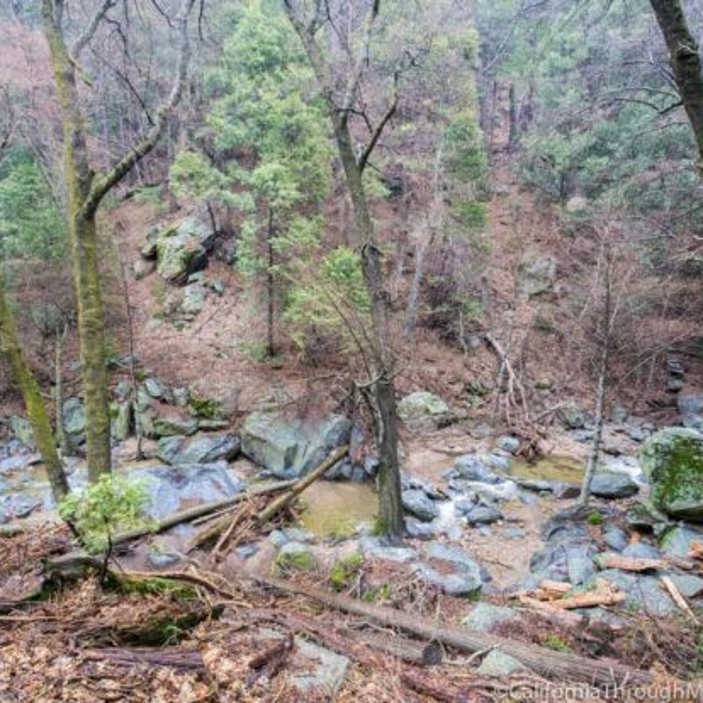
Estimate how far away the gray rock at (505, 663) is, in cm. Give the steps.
Edge pixels: (482, 658), (525, 672)
True span ≈ 26.2 cm
Apparent span = √((525 − 482)² + (672 − 658)²) = 45 px
Focal length ≈ 490 px
Depth = focal length × true span ÷ apparent span = 490 × 26.2 ÷ 45 = 285.3 cm
